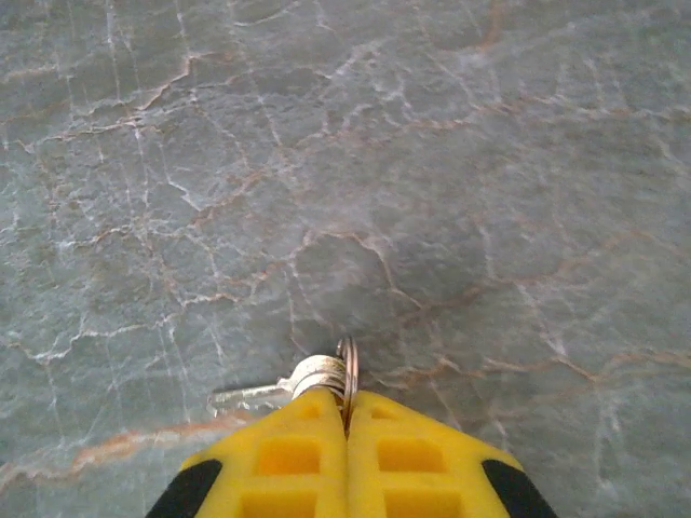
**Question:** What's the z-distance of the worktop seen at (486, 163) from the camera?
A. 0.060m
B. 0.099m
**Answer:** B.

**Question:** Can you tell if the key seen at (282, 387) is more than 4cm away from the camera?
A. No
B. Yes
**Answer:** B.

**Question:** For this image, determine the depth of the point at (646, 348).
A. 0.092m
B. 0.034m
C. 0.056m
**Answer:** A.

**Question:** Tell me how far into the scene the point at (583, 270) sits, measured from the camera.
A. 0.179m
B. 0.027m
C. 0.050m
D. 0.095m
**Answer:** D.

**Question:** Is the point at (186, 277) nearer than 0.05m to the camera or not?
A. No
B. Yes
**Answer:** A.

